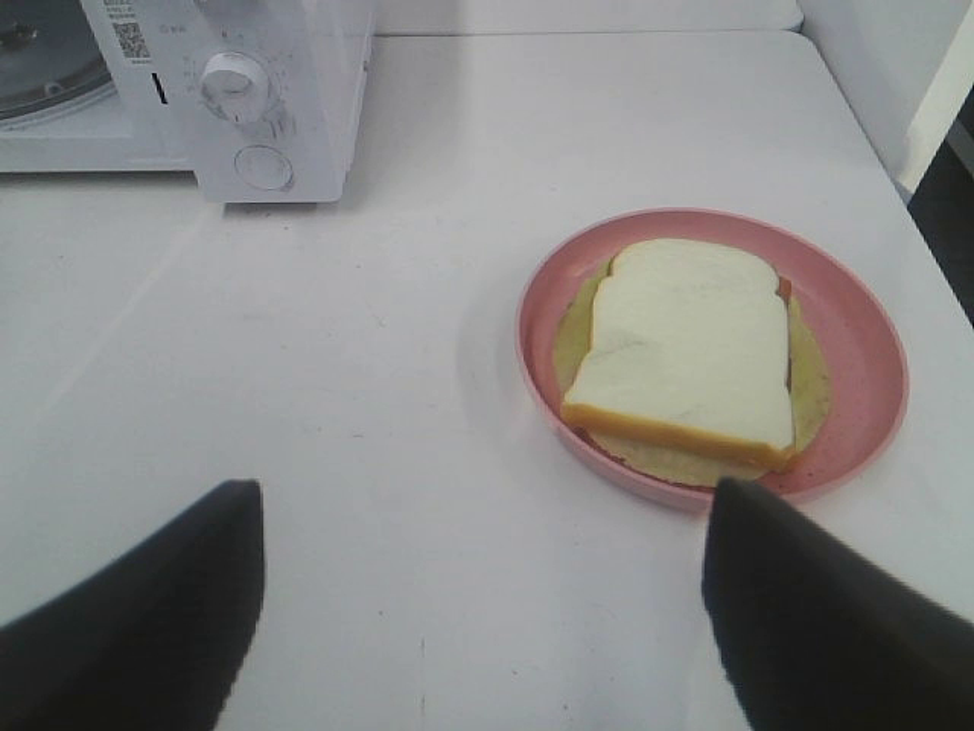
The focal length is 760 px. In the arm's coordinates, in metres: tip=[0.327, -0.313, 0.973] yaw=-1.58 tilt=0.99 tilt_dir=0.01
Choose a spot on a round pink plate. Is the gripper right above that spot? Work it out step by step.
Round pink plate: pixel (853, 326)
Spot straight below the gripper: below the picture
Gap right in the picture ≈ 0.214 m
Gap up in the picture ≈ 0.219 m
Picture right, in the arm's axes = (cos(yaw), sin(yaw)) = (cos(-1.58), sin(-1.58)) = (-0.009, -1.000)
Picture up, in the arm's axes = (-sin(yaw), cos(yaw)) = (1.000, -0.009)
Move = gap right × picture right + gap up × picture up = 0.214 × (-0.009, -1.000) + 0.219 × (1.000, -0.009) = (0.217, -0.216) m
Goal = tip + move = (0.327, -0.313) + (0.217, -0.216) = (0.544, -0.529) m
Length of the move = √(0.217² + (-0.216)²) = 0.306 m
Lined up (within 0.02 m)? 0.306 ≥ 0.02, so no
